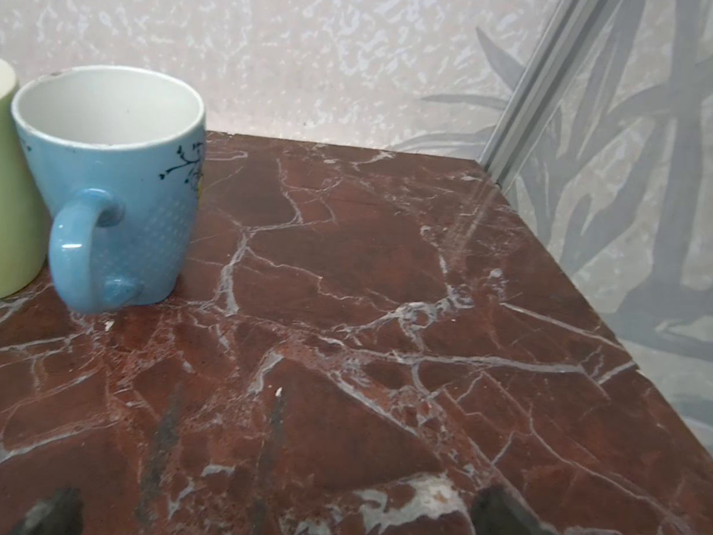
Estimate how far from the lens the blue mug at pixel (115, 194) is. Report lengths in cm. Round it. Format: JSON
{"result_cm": 15}

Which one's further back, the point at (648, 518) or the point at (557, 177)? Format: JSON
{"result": "point at (557, 177)"}

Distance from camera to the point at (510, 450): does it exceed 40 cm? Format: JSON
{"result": false}

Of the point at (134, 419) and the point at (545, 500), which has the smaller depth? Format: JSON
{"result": "point at (134, 419)"}

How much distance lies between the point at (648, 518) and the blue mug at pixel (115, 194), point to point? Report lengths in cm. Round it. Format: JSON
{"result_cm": 29}

